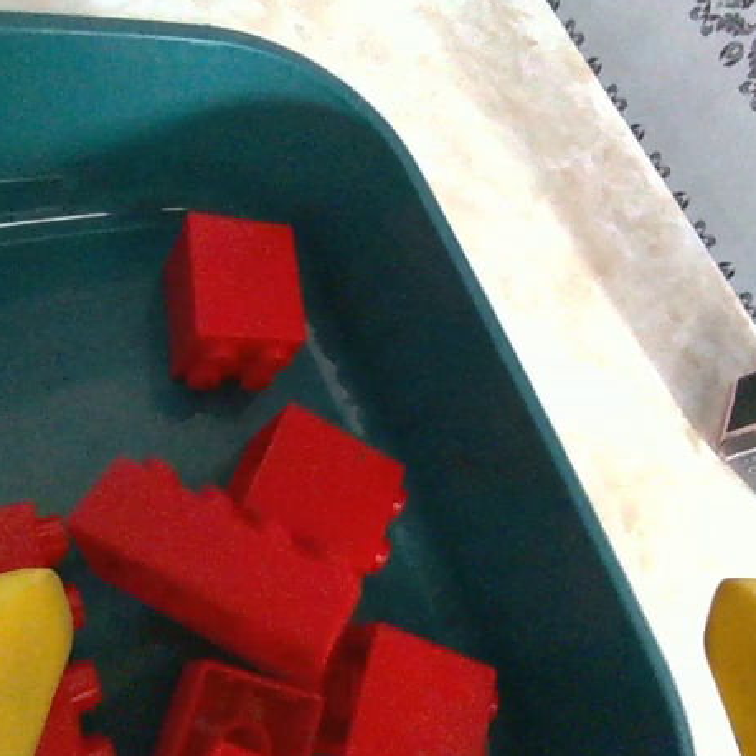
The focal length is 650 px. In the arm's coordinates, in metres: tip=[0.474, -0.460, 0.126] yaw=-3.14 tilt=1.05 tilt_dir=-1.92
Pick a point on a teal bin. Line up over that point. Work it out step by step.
Teal bin: at (476, 400)
Going straight down, the gripper lands at: (227, 648)
Error right in the image ≈ 0.054 m
Error up in the image ≈ 0.066 m
Image right, in the arm's axes = (cos(yaw), sin(yaw)) = (cos(-3.14), sin(-3.14)) = (-1.000, -0.002)
Image up, in the arm's axes = (-sin(yaw), cos(yaw)) = (0.002, -1.000)
Move = error right × image right + error up × image up = 0.054 × (-1.000, -0.002) + 0.066 × (0.002, -1.000) = (-0.054, -0.066) m
New position = tip + move = (0.474, -0.460) + (-0.054, -0.066) = (0.420, -0.526) m
Distance to move = √((-0.054)² + (-0.066)²) = 0.085 m
Lined up to begin with (within 0.02 m)? 0.085 ≥ 0.02, so no
